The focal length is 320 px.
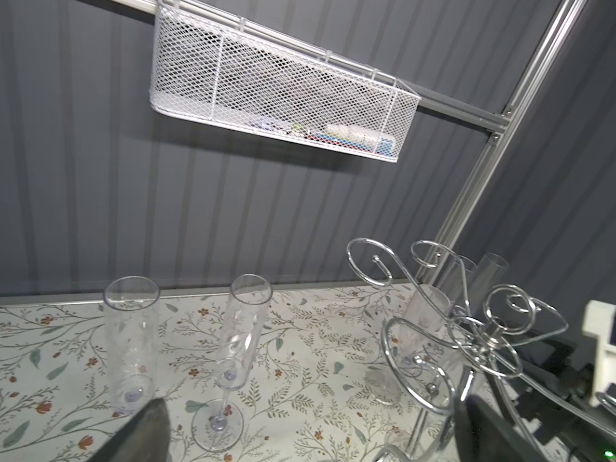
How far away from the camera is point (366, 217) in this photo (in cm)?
79.1

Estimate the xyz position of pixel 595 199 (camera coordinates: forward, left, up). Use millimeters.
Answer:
(639, -577, 59)

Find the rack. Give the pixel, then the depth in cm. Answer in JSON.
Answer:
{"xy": [476, 340], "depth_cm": 24.9}

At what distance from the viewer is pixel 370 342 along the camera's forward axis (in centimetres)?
69.0

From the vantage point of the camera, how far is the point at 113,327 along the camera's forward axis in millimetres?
291

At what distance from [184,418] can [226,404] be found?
0.061 m

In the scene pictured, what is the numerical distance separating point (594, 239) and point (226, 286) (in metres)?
0.769

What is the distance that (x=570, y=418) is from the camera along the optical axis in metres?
0.305

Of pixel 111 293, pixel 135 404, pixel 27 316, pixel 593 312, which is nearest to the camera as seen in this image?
pixel 111 293

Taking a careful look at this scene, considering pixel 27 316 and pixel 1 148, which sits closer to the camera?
pixel 1 148

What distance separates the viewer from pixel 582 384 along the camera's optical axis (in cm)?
31.4

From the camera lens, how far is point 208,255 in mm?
674

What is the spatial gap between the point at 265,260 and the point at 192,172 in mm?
254

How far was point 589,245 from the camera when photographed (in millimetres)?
645

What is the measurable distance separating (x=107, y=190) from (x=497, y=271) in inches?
27.46

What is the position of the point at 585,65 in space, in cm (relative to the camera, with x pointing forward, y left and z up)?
(66.1, -57.8, 32.2)

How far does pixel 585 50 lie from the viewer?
0.662m

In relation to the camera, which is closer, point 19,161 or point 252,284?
point 252,284
